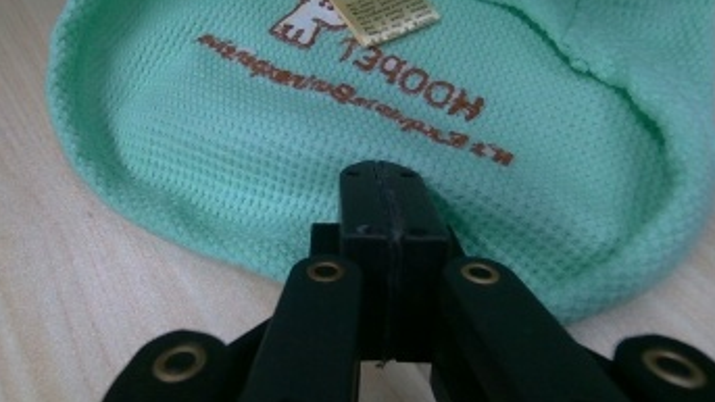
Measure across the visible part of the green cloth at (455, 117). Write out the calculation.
Real size ≈ 16.5 cm
Endpoints: (53, 117), (713, 117)
Size in the image = 713 − 53 = 660 px
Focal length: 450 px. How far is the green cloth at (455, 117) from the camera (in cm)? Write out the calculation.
Depth = focal length × real size / size in the image = 450 × 16.5 / 660 = 11.2 cm
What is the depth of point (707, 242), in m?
0.10
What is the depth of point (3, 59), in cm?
15.2
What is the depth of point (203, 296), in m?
0.11
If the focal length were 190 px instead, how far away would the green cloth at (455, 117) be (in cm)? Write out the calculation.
Depth = focal length × real size / size in the image = 190 × 16.5 / 660 = 4.8 cm
